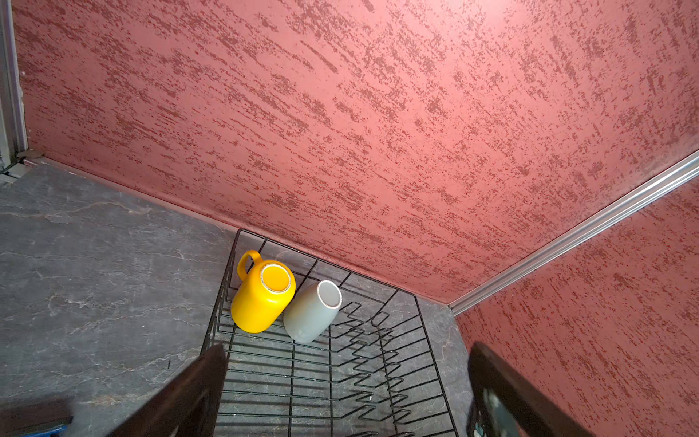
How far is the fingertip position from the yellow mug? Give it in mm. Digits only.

309

